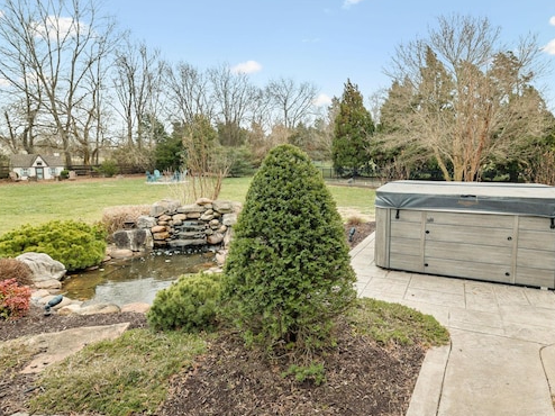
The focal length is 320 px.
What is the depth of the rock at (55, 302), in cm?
368.8
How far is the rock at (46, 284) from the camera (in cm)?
437.9
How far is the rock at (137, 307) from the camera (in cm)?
353.8
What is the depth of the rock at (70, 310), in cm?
338.7
